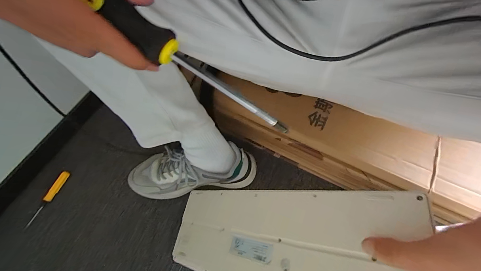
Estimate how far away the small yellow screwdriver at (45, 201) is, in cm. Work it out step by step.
Edge pixels: (67, 170), (25, 228)
Real size across the line of sight ≈ 16.4 cm
Apparent size = √((67 - 25)² + (228 - 170)²) = 72 px
Focal length ≈ 210 px
Distance from the camera = focal length × real size / apparent size = 210 × 16.4 / 72 = 47.8 cm
